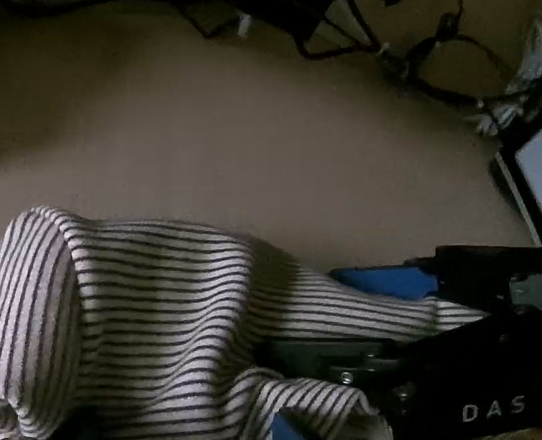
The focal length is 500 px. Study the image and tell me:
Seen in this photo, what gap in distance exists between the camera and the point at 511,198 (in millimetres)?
519

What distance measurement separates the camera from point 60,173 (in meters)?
0.219

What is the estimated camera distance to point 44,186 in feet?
0.692

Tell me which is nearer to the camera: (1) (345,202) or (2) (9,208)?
(2) (9,208)

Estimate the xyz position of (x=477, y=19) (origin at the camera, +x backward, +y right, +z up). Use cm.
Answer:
(-49.7, 23.3, 22.5)

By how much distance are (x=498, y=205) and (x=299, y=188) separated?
0.985 feet

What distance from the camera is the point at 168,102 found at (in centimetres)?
29.1

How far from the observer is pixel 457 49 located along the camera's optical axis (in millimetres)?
522

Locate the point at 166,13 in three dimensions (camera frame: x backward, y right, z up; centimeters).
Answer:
(-36.6, -7.4, 16.3)

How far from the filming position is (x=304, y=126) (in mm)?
361

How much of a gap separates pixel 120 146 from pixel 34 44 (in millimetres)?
96

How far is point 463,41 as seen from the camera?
51.5cm

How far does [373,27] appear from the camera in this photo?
49.9cm

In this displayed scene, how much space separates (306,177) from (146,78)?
117 millimetres

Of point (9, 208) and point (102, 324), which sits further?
point (9, 208)

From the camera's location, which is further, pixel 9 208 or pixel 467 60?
pixel 467 60

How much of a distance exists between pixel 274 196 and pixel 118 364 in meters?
0.167

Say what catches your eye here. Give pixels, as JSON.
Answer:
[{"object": "striped shirt", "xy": [169, 337]}]
